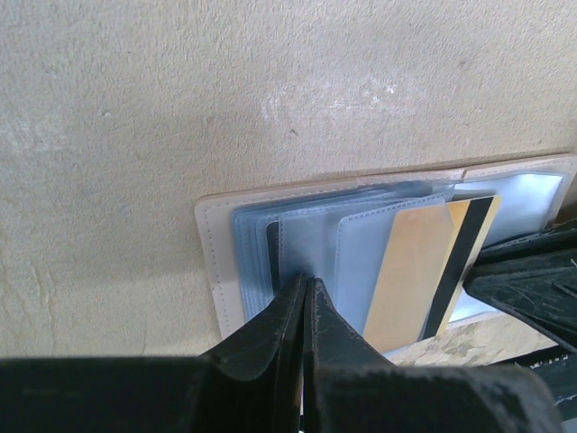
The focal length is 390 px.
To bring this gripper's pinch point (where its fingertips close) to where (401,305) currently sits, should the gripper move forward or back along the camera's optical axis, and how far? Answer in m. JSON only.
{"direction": "forward", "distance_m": 0.021}

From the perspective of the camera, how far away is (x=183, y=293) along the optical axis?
15.8cm

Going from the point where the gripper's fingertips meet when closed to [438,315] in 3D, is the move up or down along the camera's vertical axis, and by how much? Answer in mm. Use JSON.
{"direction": "down", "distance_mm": 23}

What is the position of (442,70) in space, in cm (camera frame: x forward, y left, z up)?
(12.4, -5.1, 4.8)

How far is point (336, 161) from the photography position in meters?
0.136

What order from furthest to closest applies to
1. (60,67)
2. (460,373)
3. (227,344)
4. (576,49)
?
(576,49)
(60,67)
(227,344)
(460,373)

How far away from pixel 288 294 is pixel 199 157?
2.02 inches

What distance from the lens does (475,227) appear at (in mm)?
157

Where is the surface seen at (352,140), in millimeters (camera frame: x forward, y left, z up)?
(133, -22, 26)

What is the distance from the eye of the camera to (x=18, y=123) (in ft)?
0.363

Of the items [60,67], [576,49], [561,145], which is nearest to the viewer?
[60,67]

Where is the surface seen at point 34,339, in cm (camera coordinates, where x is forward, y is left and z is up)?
(15.6, 9.6, -4.7)

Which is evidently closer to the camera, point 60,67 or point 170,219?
point 60,67

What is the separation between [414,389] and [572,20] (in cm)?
15.0

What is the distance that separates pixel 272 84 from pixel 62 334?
125 mm

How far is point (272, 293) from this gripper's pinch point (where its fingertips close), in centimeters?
1.6

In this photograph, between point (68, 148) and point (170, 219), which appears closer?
point (68, 148)

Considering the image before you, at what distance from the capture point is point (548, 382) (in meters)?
0.282

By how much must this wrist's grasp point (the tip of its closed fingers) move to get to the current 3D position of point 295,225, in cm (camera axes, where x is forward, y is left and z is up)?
(-1.0, 0.4, 2.3)

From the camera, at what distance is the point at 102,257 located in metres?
0.141

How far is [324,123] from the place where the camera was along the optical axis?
0.127 meters

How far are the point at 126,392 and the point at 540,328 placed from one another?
0.586 feet

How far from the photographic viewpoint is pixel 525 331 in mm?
239

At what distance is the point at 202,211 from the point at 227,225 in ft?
0.034

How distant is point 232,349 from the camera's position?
0.079 metres

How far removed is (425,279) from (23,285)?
15.2 cm

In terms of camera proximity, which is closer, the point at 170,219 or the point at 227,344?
the point at 227,344
